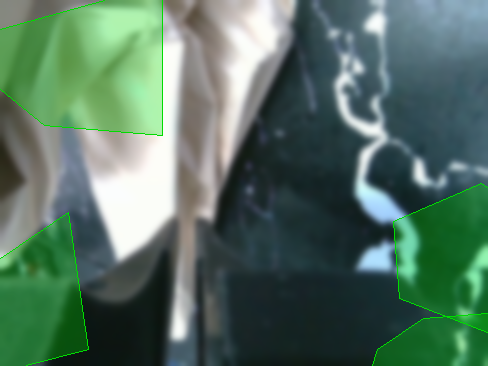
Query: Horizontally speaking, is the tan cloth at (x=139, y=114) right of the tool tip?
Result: No
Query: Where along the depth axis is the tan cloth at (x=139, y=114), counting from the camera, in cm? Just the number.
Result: 14.9
